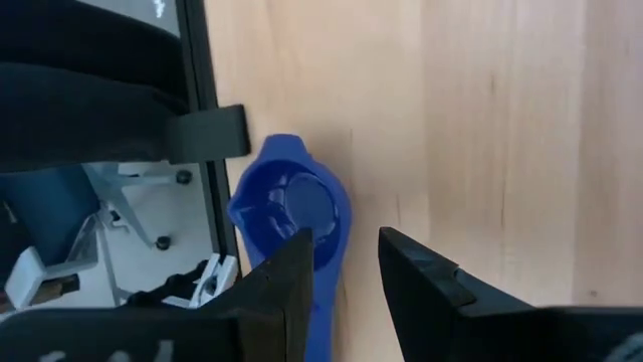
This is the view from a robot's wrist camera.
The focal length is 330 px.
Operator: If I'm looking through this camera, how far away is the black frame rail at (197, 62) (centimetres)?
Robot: ~17.0 centimetres
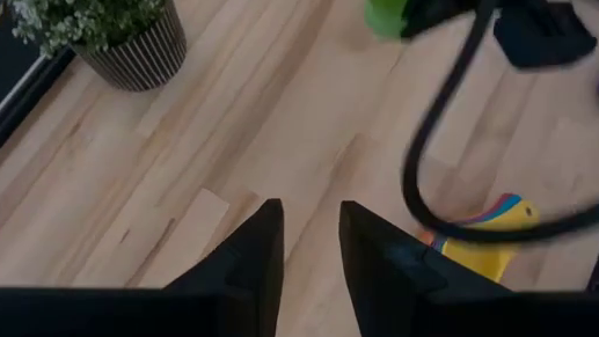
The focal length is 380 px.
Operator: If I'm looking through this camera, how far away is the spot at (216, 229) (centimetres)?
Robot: ~45.7 centimetres
